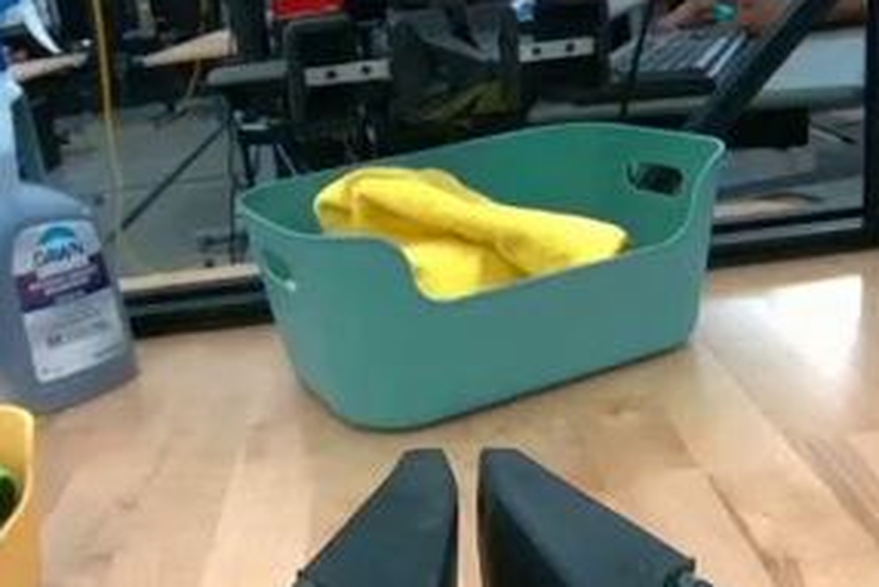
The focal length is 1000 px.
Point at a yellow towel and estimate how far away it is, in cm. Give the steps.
Pixel: (474, 241)
Opposite edges: (321, 196), (553, 270)
Apparent span = √((553 − 321)² + (270 − 196)²) = 244 px
Real span ≈ 14.9 cm
Distance from the camera = focal length × real span / apparent span = 1000 × 14.9 / 244 = 61.1 cm
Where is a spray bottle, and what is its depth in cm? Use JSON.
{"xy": [38, 284], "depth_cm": 65.3}
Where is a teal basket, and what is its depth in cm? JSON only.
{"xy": [407, 358], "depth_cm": 54.4}
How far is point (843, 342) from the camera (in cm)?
60.7
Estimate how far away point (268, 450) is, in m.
0.575
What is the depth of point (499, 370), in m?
0.570
